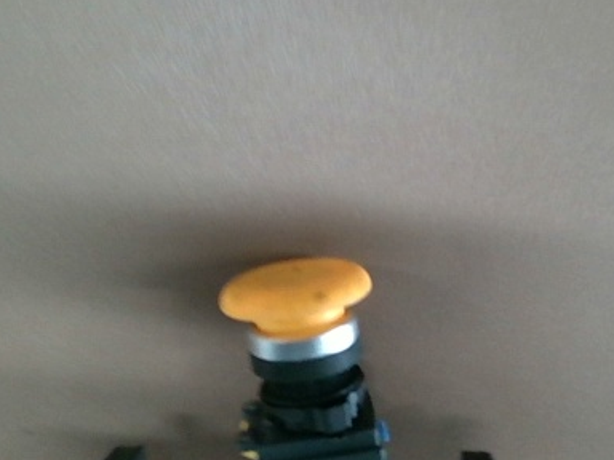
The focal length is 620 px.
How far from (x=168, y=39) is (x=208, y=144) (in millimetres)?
30

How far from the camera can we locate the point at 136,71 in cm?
17.1

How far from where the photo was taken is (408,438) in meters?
0.184

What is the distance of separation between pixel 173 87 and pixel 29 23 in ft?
0.133

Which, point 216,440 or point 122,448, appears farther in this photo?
point 216,440

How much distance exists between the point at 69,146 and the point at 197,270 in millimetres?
48

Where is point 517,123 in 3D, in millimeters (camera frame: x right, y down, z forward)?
(60, -30, 174)

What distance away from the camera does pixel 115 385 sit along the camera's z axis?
0.181 m

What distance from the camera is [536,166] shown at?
17.5 centimetres

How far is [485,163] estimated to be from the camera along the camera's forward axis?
175 mm

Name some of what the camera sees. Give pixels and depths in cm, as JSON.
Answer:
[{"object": "button", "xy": [306, 416], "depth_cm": 15.6}]

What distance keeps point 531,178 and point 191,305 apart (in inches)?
4.11

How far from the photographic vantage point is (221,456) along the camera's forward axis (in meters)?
0.184

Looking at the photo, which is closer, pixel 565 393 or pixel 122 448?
pixel 122 448

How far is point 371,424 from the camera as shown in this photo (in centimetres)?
15.9

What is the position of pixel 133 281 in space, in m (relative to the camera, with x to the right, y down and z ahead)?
(-0.049, 0.015, 0.178)

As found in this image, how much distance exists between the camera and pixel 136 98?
6.76 inches
